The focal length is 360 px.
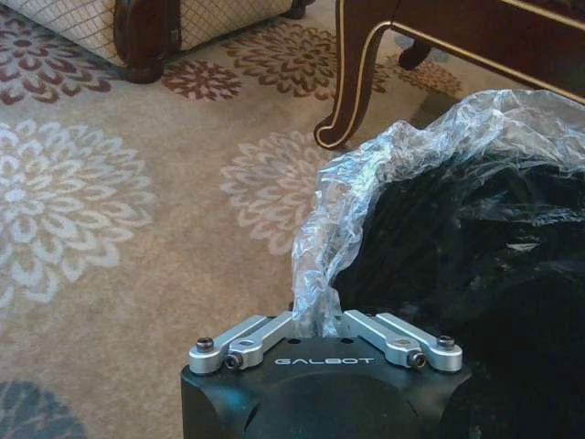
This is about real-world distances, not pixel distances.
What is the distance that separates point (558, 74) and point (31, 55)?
1.161m

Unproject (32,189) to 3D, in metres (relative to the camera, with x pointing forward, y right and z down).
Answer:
(0.637, -0.471, -0.065)

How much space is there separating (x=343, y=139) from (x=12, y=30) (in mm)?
936

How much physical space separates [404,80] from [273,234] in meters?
0.909

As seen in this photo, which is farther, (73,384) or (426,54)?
(426,54)

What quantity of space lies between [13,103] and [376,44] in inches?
30.82

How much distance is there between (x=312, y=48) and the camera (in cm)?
130.2

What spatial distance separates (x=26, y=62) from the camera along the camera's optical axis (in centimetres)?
88.0

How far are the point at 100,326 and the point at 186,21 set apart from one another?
31.98 inches

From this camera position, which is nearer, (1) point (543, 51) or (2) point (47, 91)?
(1) point (543, 51)

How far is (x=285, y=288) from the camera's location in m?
0.609

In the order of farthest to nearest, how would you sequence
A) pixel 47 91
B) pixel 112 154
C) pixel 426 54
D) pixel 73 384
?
1. pixel 426 54
2. pixel 47 91
3. pixel 112 154
4. pixel 73 384

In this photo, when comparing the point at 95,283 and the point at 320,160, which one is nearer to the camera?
the point at 95,283

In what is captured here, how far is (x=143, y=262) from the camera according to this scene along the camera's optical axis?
0.590 m

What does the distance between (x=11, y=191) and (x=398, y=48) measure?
141.4cm

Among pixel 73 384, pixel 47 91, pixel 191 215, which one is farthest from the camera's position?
pixel 47 91

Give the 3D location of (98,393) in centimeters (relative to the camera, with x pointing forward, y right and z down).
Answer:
(45.4, -25.2, 21.3)

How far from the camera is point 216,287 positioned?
586 millimetres

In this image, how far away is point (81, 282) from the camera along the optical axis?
0.546 metres

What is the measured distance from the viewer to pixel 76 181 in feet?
2.202

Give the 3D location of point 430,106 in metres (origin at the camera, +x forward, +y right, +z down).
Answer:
(1.190, 0.444, -0.396)

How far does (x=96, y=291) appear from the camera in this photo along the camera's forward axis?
0.541m

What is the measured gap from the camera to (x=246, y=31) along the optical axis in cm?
127.6
